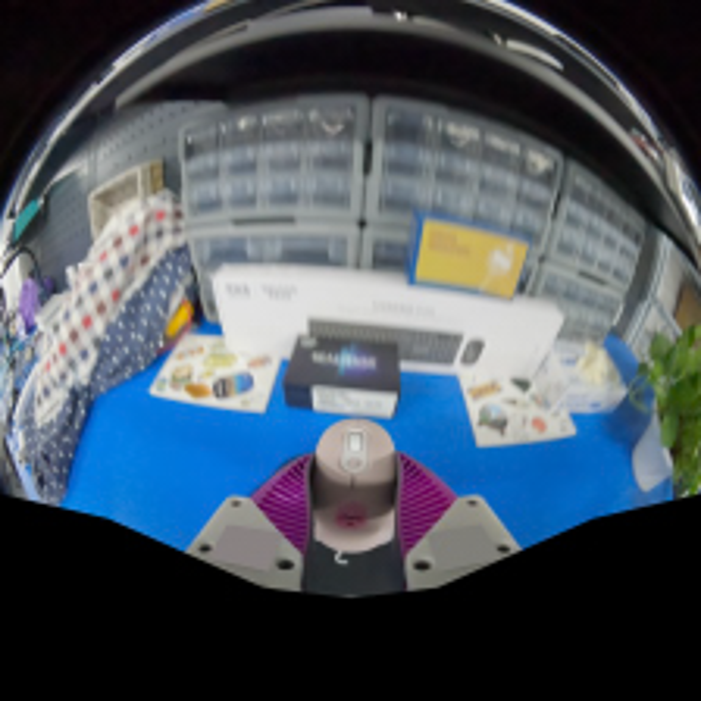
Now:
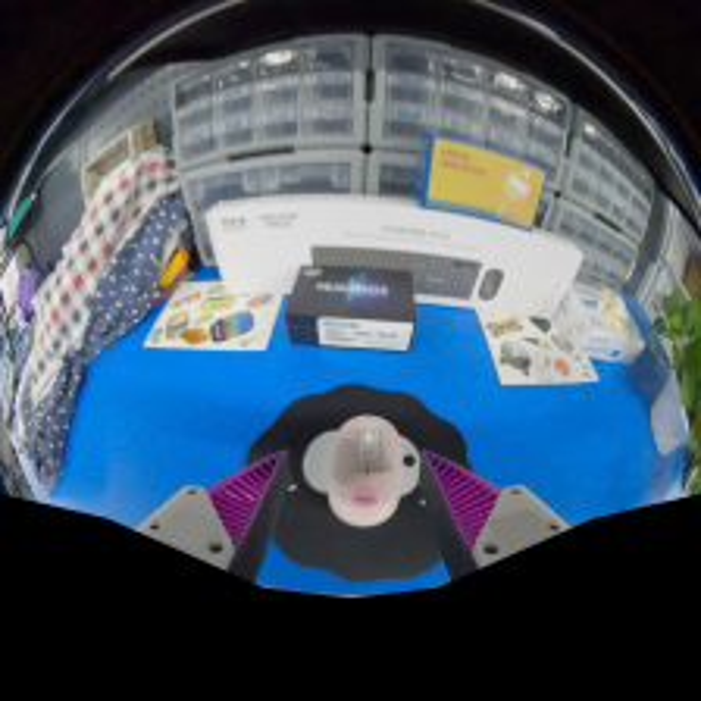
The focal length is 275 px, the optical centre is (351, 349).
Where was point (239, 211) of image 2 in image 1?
[242, 278]
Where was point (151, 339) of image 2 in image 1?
[156, 387]
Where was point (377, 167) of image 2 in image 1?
[370, 243]
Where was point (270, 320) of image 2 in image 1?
[269, 383]
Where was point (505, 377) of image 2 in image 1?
[482, 439]
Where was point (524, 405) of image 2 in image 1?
[498, 463]
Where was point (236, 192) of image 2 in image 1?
[240, 256]
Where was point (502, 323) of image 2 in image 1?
[482, 387]
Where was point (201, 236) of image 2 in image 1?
[205, 292]
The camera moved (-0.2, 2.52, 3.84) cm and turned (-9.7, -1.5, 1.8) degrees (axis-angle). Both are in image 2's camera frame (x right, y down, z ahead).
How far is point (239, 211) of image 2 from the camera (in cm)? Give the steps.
Match in image 1: (242, 278)
Lens distortion: too large to triangulate
Depth ≈ 29.4 cm
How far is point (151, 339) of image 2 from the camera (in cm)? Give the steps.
Match in image 1: (156, 387)
Lens distortion: too large to triangulate
Depth ≈ 33.6 cm
